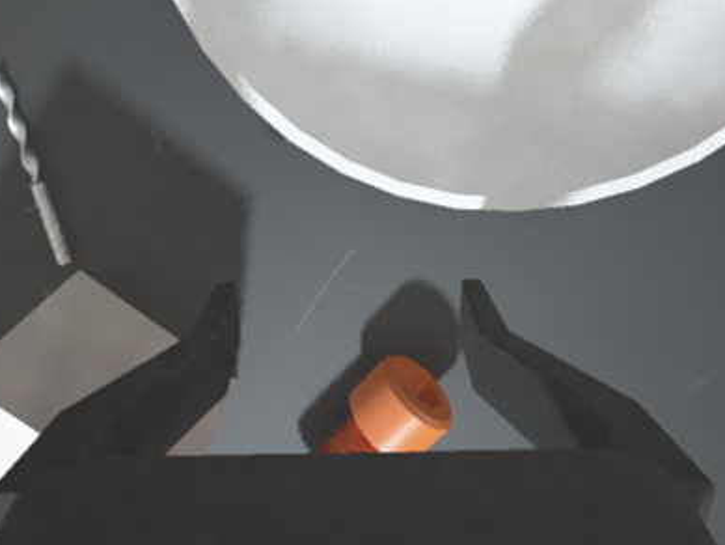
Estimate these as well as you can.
Question: Give the depth of the cube @ x=2, y=422 relative to the camera. I need it in cm.
Answer: Approximately 14.6cm.

Question: From this vantage point, how far off is the bolt @ x=394, y=411? I need it in cm.
Answer: 17.7cm from the camera.

Question: Depth estimate for pixel x=177, y=321, please. I need it in cm.
Answer: Roughly 19.8cm from the viewpoint.

Question: Can you tell how far pixel x=269, y=307 is from the camera? I need it in cm.
Answer: Somewhere near 19.4cm.

Question: Has pixel x=548, y=15 got more than 40cm of space between it and the camera? (Y/N)
Answer: N

Question: From the camera, how far is pixel x=230, y=43? I need it in cm.
Answer: About 13.9cm.

